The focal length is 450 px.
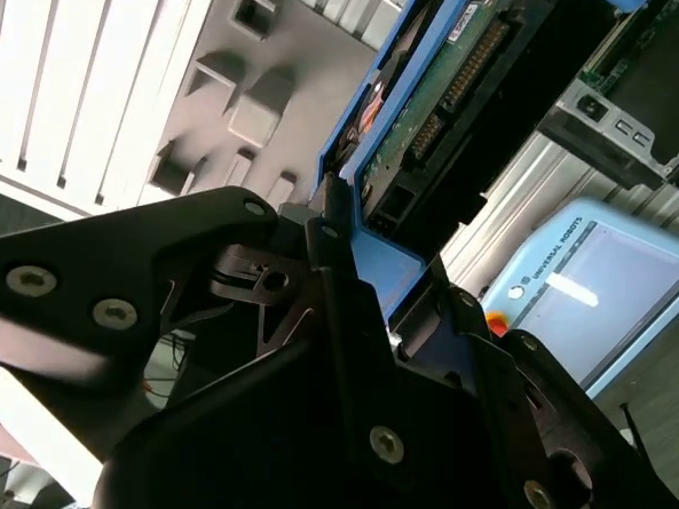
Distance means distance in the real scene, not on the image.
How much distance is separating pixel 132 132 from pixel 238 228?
405 millimetres

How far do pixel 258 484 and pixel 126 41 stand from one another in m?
0.447

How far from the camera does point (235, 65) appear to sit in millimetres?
409

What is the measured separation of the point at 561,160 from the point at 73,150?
494mm

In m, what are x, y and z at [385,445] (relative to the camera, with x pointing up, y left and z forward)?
(-0.028, -0.007, 0.066)

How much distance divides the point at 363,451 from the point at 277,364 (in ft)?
0.073

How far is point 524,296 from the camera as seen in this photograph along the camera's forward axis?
0.501 m

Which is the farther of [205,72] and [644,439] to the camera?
[644,439]

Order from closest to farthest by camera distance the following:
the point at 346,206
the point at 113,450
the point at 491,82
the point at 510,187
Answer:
the point at 113,450 → the point at 491,82 → the point at 346,206 → the point at 510,187

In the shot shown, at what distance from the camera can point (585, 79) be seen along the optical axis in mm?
404

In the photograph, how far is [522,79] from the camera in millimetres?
115

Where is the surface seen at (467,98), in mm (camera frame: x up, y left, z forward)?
(41, -34, 120)

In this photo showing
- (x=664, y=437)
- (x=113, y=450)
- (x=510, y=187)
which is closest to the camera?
(x=113, y=450)

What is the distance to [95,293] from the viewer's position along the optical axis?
7.0 centimetres

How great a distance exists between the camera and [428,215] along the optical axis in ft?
0.440

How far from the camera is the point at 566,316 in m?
0.524

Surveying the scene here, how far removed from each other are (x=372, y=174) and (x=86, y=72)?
15.26 inches

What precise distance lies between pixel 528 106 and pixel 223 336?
1.302 meters

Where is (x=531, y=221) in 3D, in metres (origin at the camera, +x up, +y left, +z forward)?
(0.036, -0.211, 0.494)

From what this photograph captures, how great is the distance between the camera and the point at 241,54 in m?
0.404

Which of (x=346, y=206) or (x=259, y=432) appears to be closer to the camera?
(x=259, y=432)

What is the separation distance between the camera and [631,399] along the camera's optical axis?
184.1cm

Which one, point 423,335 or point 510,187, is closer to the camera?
point 423,335
